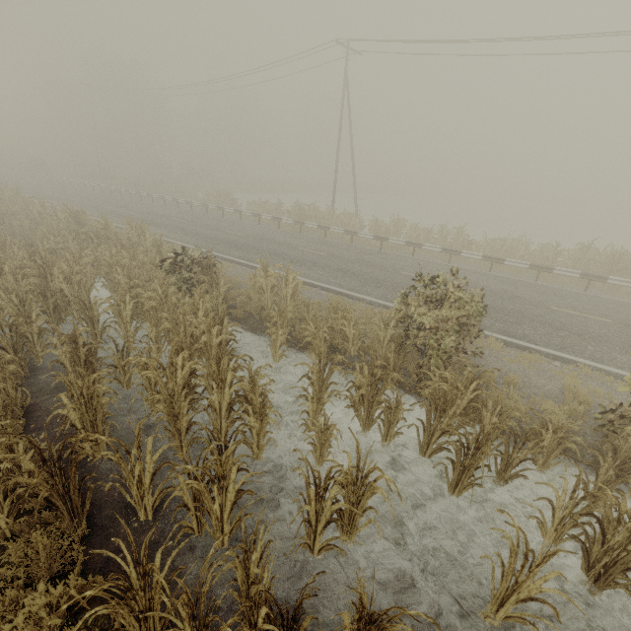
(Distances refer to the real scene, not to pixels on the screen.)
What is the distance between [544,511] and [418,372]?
10.1ft

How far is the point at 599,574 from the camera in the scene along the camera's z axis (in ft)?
13.5

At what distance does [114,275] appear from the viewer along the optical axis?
389 inches

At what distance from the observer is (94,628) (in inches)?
138

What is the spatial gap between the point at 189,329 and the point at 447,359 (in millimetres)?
5865

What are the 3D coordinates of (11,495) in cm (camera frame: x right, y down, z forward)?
(-383, 226, 397)

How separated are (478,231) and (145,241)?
30756 mm

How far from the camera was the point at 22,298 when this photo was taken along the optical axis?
7.60 meters

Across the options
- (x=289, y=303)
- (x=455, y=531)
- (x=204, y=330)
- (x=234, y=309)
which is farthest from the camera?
(x=234, y=309)

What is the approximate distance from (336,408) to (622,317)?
11.4m

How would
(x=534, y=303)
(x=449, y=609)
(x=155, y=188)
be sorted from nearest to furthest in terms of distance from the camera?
(x=449, y=609), (x=534, y=303), (x=155, y=188)

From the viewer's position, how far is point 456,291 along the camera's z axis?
6949 millimetres

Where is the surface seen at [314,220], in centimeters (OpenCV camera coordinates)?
(-11, -687, 2280)

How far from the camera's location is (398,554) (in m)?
4.50

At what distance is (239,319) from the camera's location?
33.9 feet

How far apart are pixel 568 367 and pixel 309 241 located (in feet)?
46.9

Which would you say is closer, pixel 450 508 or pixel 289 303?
pixel 450 508

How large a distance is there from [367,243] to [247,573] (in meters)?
19.0

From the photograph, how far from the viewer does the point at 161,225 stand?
20750mm

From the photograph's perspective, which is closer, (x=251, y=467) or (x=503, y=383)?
(x=251, y=467)

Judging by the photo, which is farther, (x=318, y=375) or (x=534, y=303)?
(x=534, y=303)

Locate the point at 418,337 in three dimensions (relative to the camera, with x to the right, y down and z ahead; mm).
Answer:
(2313, 498, 7082)
